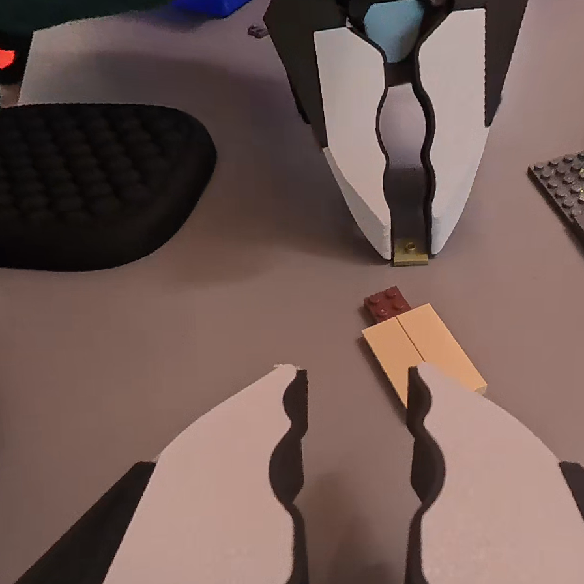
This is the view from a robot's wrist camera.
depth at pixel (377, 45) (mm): 228
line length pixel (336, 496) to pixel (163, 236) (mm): 175
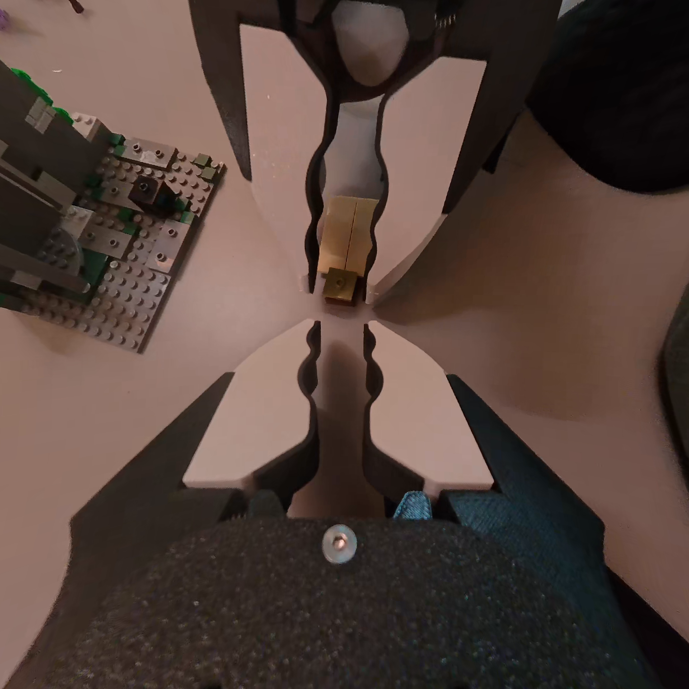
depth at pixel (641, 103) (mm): 154
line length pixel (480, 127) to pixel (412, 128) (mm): 20
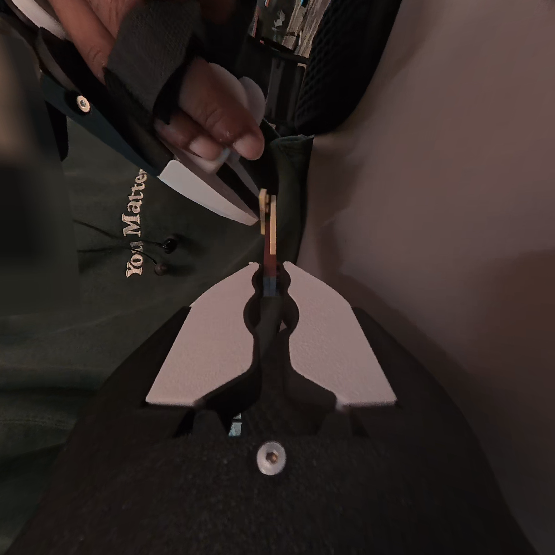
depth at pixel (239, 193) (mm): 161
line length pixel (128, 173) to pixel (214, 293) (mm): 224
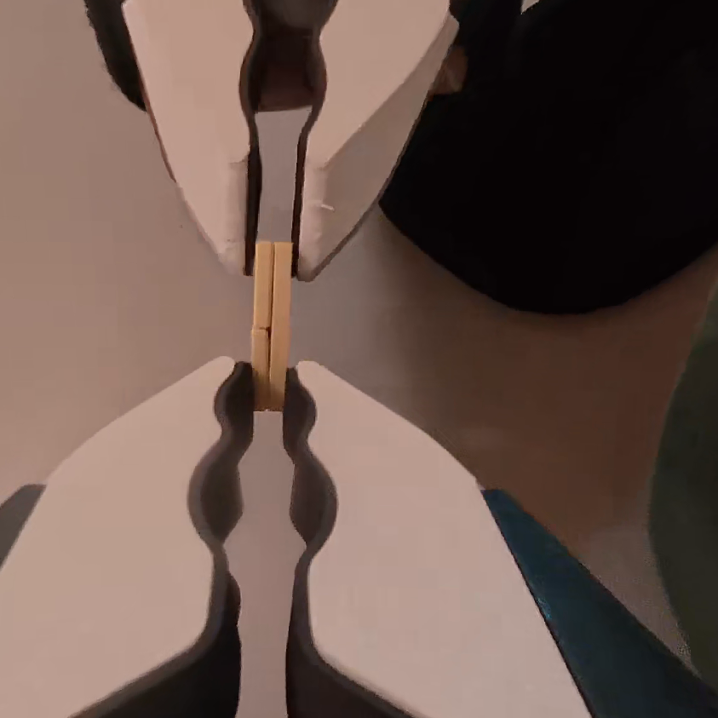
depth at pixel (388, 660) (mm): 69
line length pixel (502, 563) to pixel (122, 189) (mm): 286
